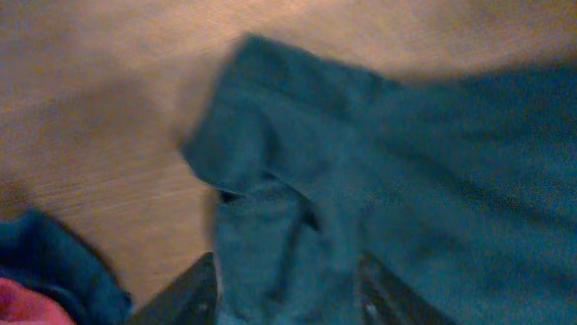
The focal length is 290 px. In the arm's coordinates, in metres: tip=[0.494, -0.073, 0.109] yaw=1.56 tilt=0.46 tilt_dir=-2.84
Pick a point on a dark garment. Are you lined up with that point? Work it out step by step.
Dark garment: at (47, 261)
Spot straight below the gripper: (312, 208)
Error right in the image ≈ -0.190 m
Error up in the image ≈ -0.041 m
Image right, in the arm's axes = (cos(yaw), sin(yaw)) = (cos(1.56), sin(1.56)) = (0.011, 1.000)
Image up, in the arm's axes = (-sin(yaw), cos(yaw)) = (-1.000, 0.011)
Move = error right × image right + error up × image up = -0.190 × (0.011, 1.000) + (-0.041) × (-1.000, 0.011) = (0.039, -0.190) m
Goal = tip + move = (0.494, -0.073) + (0.039, -0.190) = (0.533, -0.263) m
Distance to move = √(0.039² + (-0.190)²) = 0.194 m
Lined up (within 0.02 m)? 0.194 ≥ 0.02, so no
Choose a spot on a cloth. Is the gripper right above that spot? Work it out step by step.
Cloth: at (417, 174)
Spot straight below the gripper: (312, 208)
Error right in the image ≈ 0.071 m
Error up in the image ≈ 0.026 m
Image right, in the arm's axes = (cos(yaw), sin(yaw)) = (cos(1.56), sin(1.56)) = (0.011, 1.000)
Image up, in the arm's axes = (-sin(yaw), cos(yaw)) = (-1.000, 0.011)
Move = error right × image right + error up × image up = 0.071 × (0.011, 1.000) + 0.026 × (-1.000, 0.011) = (-0.025, 0.071) m
Goal = tip + move = (0.494, -0.073) + (-0.025, 0.071) = (0.469, -0.002) m
Distance to move = √((-0.025)² + 0.071²) = 0.075 m
Lined up (within 0.02 m)? 0.075 ≥ 0.02, so no
